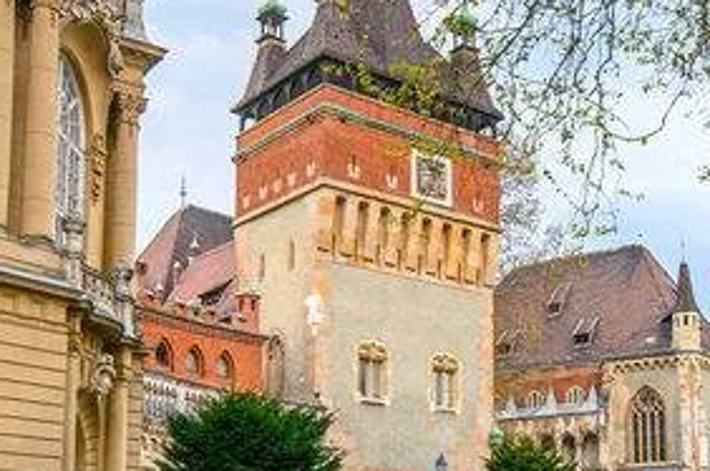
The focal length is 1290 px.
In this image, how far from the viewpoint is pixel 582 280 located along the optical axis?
2694 inches

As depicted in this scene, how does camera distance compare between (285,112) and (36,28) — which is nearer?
(36,28)

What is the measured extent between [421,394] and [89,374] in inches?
1011

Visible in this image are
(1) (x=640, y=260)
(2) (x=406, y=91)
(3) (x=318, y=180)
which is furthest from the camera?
(1) (x=640, y=260)

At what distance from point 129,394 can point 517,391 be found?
43503mm

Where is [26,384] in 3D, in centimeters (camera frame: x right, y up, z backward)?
(-493, -225, -2017)

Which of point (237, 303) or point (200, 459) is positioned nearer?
point (200, 459)

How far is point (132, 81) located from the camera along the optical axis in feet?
88.4

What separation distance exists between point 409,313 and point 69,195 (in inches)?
998

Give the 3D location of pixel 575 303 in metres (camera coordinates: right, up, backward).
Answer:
(11.63, -3.60, -67.41)

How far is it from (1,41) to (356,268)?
26.5 meters

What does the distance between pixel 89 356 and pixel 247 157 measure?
94.1 ft

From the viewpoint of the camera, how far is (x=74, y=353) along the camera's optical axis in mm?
21687

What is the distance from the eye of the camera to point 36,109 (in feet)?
70.6

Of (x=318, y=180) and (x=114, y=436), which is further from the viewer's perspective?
(x=318, y=180)

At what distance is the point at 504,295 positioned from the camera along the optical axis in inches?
2810

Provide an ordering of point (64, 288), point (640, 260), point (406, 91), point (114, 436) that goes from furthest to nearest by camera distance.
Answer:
point (640, 260) → point (114, 436) → point (64, 288) → point (406, 91)

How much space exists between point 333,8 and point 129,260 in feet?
81.4

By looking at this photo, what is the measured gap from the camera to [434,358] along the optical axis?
4856cm

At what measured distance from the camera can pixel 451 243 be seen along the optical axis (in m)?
49.6

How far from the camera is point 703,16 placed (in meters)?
9.35

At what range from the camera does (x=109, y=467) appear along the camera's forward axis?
2449 centimetres

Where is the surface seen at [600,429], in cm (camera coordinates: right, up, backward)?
(1206, -956, -6260)
